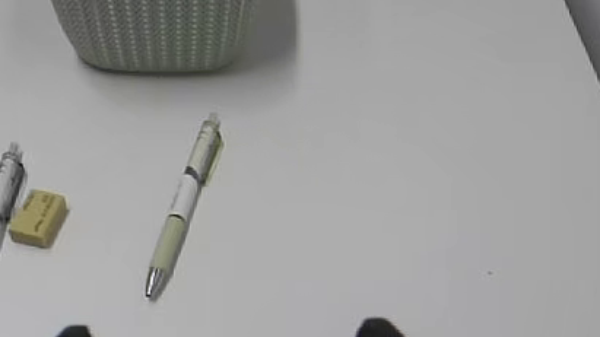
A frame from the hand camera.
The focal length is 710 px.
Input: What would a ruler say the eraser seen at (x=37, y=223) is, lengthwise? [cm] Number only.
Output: 3.3
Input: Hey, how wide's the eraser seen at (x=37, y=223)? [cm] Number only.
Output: 2.4
